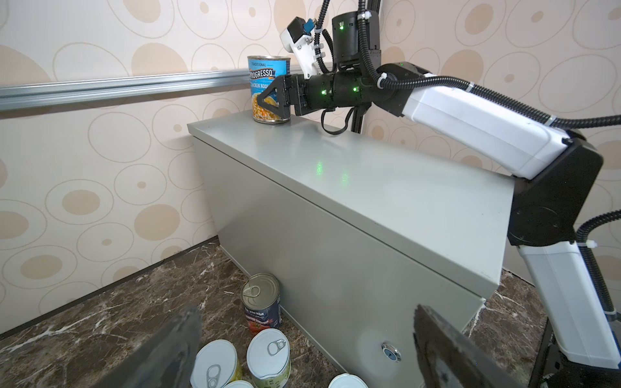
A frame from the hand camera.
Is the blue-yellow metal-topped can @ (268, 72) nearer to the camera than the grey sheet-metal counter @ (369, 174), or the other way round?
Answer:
grey sheet-metal counter
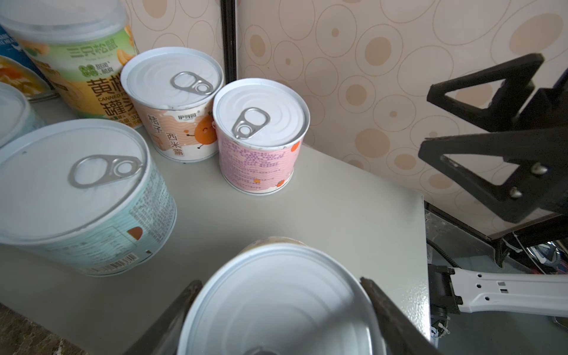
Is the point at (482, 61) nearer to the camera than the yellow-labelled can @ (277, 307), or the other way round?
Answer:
yellow-labelled can @ (277, 307)
